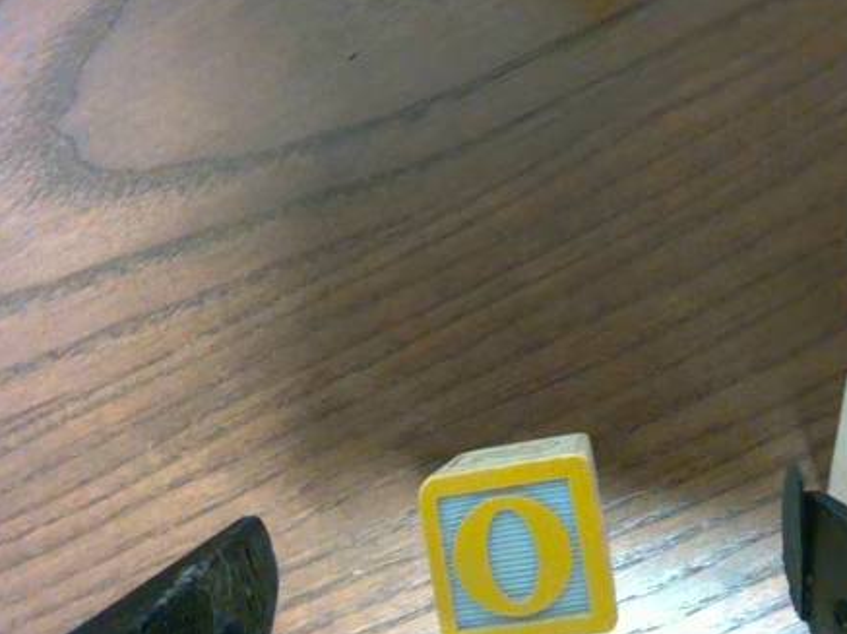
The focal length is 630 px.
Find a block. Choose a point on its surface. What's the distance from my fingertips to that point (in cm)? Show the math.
Where the fingertips would meet: pixel (516, 567), depth: about 9.5 cm
Block: pixel (512, 524), depth: about 10.2 cm
Ahead = object depth - fingertip depth = 10.2 - 9.5 = 0.7 cm
Right of the fingertips: about -0.1 cm
Down from the fingertips: about -0.4 cm
Total distance = sqrt(ahead^2 + right^2 + down^2) = sqrt(0.7^2 + (-0.1)^2 + (-0.4)^2) = 0.8 cm
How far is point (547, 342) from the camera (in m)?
0.13
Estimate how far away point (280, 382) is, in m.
0.14
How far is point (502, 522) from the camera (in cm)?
10.2
